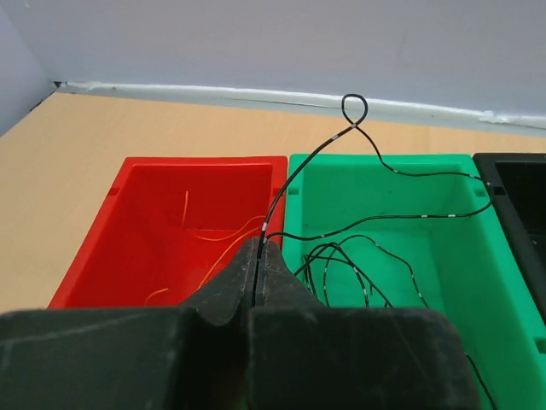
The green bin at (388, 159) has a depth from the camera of 22.0 cm.
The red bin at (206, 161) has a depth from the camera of 23.4 cm.
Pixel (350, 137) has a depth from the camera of 35.5 cm.
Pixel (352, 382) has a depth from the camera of 3.0 cm.
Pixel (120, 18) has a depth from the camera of 40.9 cm.
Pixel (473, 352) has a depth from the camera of 18.9 cm.
